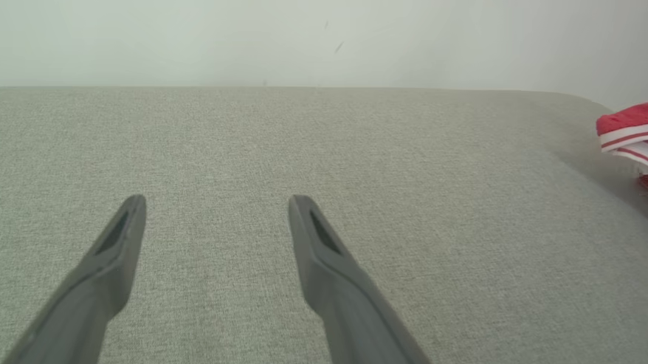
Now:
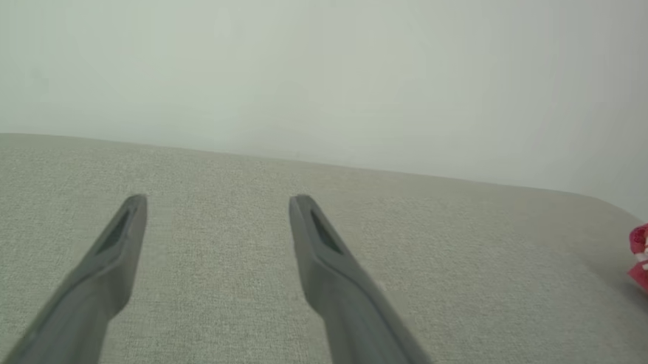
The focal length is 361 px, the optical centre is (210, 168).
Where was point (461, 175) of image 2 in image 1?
[436, 85]
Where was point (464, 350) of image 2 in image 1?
[442, 264]
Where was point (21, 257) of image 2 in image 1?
out of view
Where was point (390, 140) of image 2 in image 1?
[361, 55]
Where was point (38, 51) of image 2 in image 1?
out of view
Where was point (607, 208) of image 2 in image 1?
[584, 104]
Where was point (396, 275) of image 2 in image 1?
[368, 194]
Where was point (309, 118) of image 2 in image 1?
[273, 39]
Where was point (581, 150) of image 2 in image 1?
[557, 48]
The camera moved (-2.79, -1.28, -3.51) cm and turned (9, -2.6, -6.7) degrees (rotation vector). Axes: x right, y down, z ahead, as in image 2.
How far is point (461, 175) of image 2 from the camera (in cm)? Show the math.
Same point in image 1: (436, 85)
Lens distortion: small
Corrected for the turn = (436, 85) rotated by (-9, 2.6, 6.7) degrees = (460, 169)
Disparity in y = 169 - 175 = -6 px, too small to triangulate
Depth: about 69.2 cm
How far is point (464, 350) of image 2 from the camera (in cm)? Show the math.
Same point in image 1: (442, 264)
Lens distortion: too large to triangulate
Depth: about 25.7 cm
